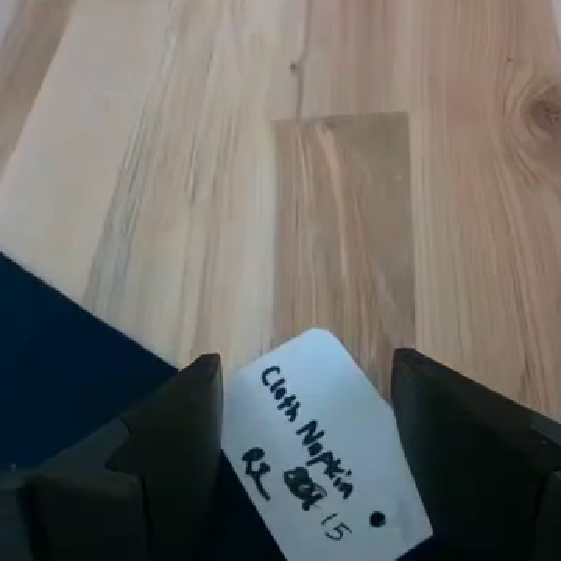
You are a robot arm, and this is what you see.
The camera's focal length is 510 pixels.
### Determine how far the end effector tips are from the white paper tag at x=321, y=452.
My estimate: 17 millimetres.

